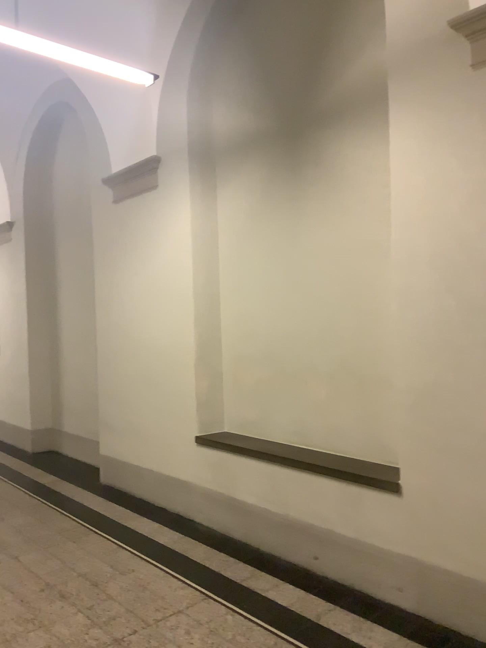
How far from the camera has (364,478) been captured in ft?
10.2

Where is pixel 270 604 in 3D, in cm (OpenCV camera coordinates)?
(16, 160, 298)

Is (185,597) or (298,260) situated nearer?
(185,597)

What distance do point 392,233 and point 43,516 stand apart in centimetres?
357

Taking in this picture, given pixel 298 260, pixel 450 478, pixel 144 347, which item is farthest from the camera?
pixel 144 347

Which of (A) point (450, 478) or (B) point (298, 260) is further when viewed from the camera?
(B) point (298, 260)

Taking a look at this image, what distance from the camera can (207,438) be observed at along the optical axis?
4223mm

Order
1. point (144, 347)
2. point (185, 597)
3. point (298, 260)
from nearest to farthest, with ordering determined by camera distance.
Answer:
point (185, 597) → point (298, 260) → point (144, 347)

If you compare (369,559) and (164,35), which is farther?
(164,35)

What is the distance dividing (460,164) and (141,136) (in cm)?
309

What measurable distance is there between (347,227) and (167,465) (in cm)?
256

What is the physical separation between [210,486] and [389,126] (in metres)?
2.90

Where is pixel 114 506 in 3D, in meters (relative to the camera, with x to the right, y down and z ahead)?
(-1.11, 1.64, 4.64)

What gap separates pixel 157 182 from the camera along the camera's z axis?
15.2 feet

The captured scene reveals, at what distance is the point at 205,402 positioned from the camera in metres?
4.45

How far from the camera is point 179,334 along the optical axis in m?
4.39

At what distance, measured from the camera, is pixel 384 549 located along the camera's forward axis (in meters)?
3.03

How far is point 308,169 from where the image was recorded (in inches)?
146

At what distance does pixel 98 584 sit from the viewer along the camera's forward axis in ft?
10.7

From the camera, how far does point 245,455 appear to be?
12.7ft

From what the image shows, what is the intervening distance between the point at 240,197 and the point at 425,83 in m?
1.78

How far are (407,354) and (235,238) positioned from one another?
1.89 meters

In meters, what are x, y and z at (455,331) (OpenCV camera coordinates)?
(1.07, 0.07, 2.69)
